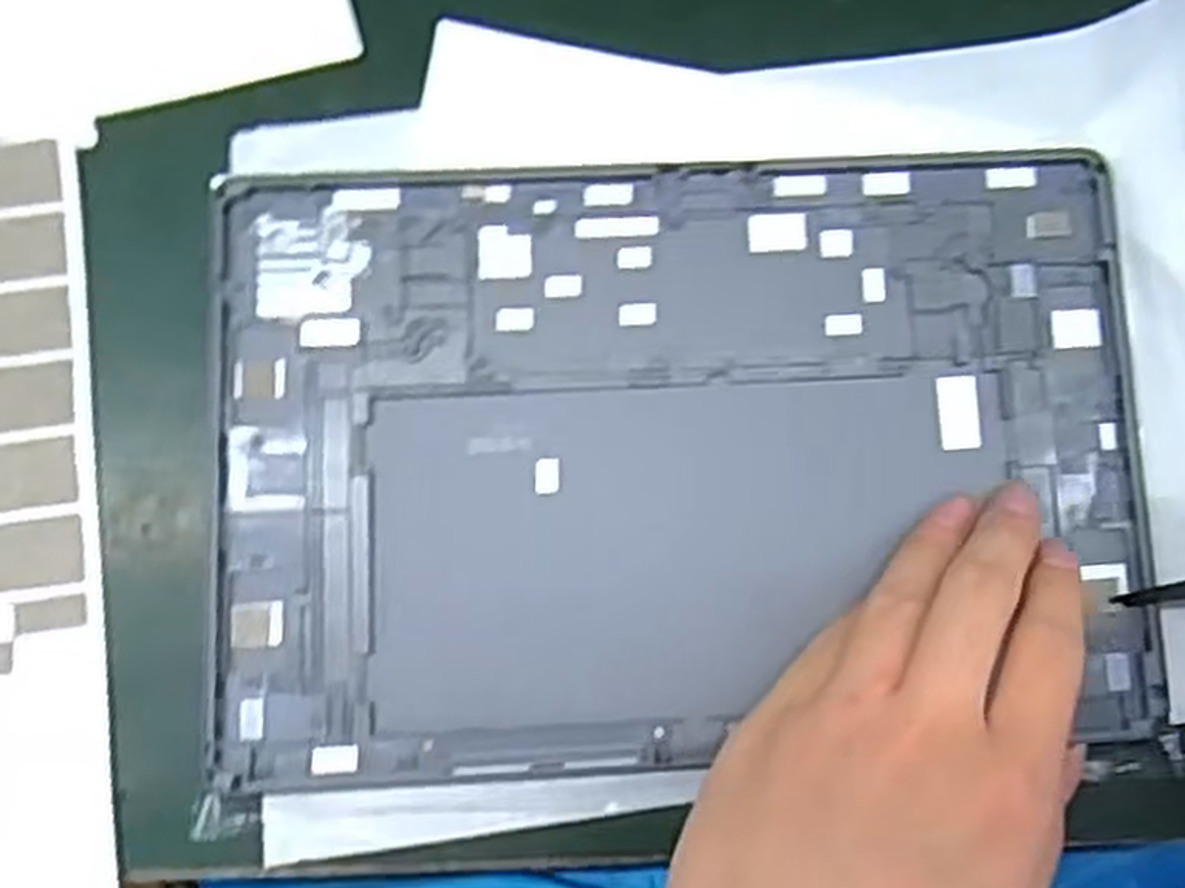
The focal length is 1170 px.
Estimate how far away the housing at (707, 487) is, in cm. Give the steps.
Edges: (216, 505), (1138, 475)
Physical size ≈ 25.8 cm
Size in pixels = √((1138 − 216)² + (505 − 475)²) = 922 px
Distance = focal length × physical size ÷ size in pixels = 1170 × 25.8 ÷ 922 = 32.7 cm
